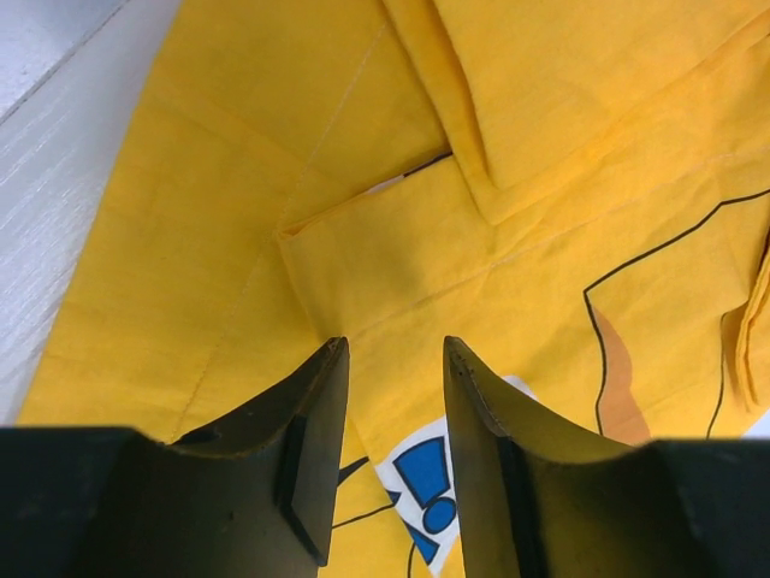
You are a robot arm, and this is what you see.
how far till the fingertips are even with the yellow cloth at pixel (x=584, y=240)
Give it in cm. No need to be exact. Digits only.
5
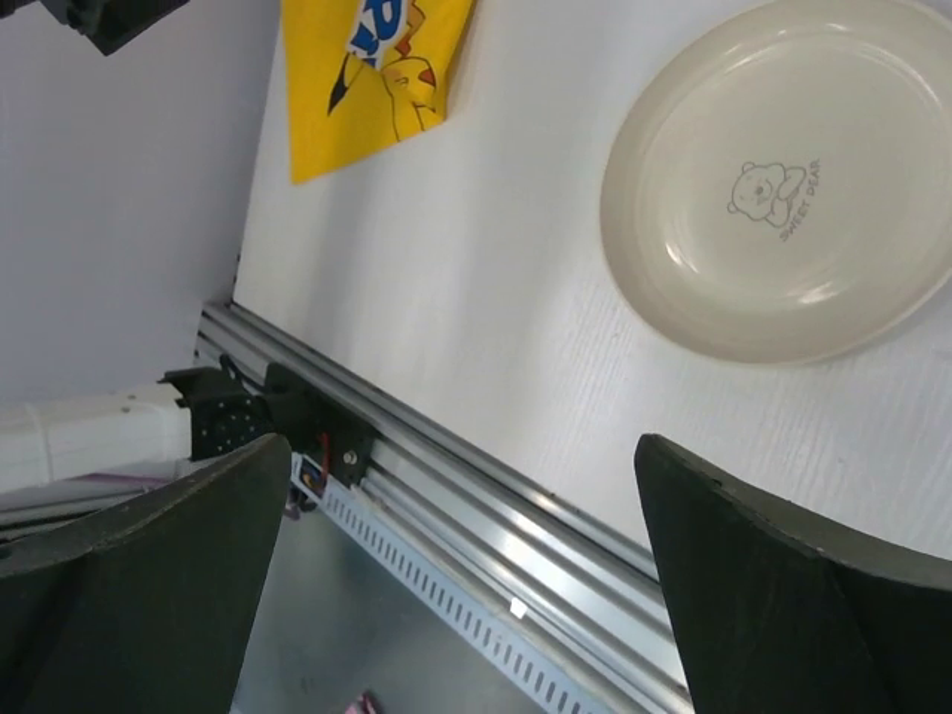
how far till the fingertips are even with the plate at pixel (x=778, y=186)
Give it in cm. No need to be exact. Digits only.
21
